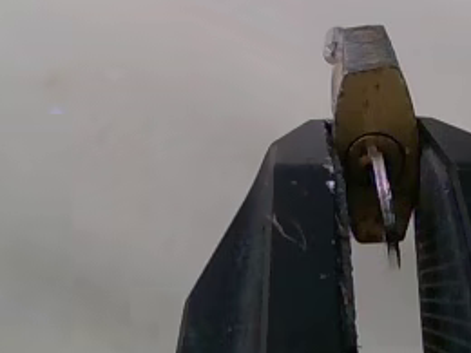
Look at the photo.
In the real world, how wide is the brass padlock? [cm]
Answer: 1.1cm
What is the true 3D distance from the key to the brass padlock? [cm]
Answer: 1.0cm
